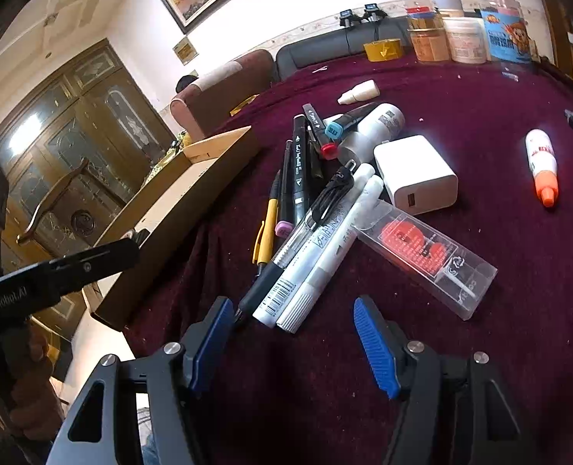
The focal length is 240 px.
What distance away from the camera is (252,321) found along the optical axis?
14.1 cm

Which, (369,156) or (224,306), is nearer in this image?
(224,306)

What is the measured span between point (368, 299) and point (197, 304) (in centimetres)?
12.7

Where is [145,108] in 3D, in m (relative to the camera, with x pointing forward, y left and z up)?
(2.580, 1.994, 1.751)

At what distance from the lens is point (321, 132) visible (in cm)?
19.4

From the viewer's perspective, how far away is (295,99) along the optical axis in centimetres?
44.1

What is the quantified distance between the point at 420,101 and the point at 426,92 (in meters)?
0.04

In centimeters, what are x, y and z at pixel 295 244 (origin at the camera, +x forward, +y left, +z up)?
(15.3, -0.6, -0.7)

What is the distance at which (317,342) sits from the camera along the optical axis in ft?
0.38

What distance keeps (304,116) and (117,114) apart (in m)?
3.39

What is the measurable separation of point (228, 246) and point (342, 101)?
0.27 metres

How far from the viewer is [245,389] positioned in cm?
11.1

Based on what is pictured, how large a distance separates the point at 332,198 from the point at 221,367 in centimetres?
13.2

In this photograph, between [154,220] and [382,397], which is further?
[154,220]

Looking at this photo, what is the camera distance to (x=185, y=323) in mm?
153

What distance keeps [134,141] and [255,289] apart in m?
3.43

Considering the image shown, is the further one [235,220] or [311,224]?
[235,220]

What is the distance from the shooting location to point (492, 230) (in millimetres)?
104

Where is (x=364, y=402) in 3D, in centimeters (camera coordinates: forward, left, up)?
(8.4, -3.5, -7.8)

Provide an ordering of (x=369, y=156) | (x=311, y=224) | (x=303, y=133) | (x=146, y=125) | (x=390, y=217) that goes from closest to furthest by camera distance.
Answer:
(x=390, y=217) < (x=311, y=224) < (x=369, y=156) < (x=303, y=133) < (x=146, y=125)

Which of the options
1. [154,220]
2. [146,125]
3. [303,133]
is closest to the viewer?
[303,133]

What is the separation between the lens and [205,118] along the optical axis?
1316 millimetres

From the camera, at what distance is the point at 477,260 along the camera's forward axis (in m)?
0.09
